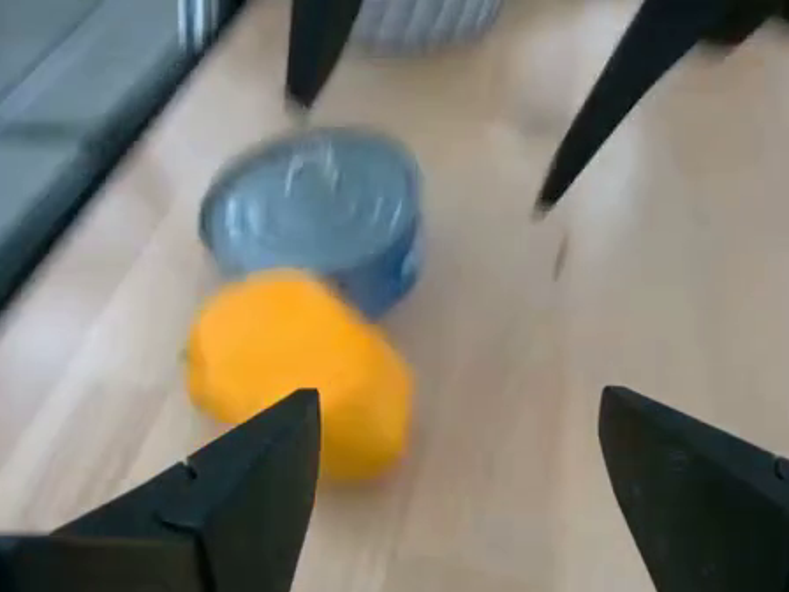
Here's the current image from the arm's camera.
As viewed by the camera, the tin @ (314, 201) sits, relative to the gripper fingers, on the left.
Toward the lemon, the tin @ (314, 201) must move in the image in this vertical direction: down.
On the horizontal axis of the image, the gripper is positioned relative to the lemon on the right.
